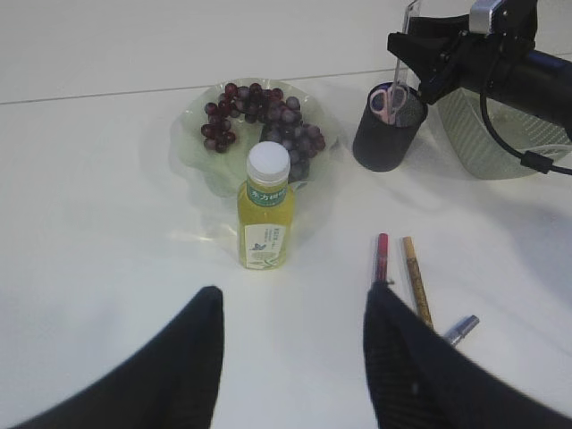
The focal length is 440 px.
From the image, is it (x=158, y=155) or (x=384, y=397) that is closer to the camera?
(x=384, y=397)

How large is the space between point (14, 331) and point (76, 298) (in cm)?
7.0

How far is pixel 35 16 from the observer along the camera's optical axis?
2.524 ft

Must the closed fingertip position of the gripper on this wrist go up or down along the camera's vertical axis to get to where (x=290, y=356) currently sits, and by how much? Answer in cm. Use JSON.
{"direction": "down", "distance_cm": 14.9}

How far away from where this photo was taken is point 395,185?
64.7 centimetres

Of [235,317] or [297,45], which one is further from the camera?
[297,45]

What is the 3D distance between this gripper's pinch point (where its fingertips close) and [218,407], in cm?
41.3

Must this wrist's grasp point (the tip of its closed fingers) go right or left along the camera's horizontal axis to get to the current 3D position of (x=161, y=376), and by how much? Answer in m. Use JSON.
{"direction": "left", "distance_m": 0.024}

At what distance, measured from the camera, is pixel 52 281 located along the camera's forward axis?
1.753ft

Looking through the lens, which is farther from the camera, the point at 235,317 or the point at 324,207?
the point at 324,207

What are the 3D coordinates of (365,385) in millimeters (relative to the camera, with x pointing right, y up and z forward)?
(90, -210, 501)

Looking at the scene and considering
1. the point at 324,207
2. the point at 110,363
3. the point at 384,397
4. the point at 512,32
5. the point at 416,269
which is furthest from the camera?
the point at 324,207

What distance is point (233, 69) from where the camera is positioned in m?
0.743

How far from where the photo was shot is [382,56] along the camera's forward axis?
79.1 centimetres

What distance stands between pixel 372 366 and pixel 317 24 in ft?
2.625

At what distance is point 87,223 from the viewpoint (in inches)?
22.71

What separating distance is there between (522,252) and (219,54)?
56.3 centimetres

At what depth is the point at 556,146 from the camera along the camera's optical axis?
22.78 inches

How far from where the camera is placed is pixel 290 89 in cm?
65.8

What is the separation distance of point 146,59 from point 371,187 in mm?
429

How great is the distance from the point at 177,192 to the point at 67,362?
24.3cm

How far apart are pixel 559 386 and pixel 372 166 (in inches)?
14.04

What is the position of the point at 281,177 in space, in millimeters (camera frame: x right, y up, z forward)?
(-4, 21, 406)

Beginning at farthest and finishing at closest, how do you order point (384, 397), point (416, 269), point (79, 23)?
point (79, 23)
point (416, 269)
point (384, 397)

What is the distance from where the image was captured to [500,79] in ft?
1.489

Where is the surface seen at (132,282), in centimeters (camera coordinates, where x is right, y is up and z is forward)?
(-18.8, -10.2, 54.1)

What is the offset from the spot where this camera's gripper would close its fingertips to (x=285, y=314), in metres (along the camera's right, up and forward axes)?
(-0.003, -0.107, 0.415)
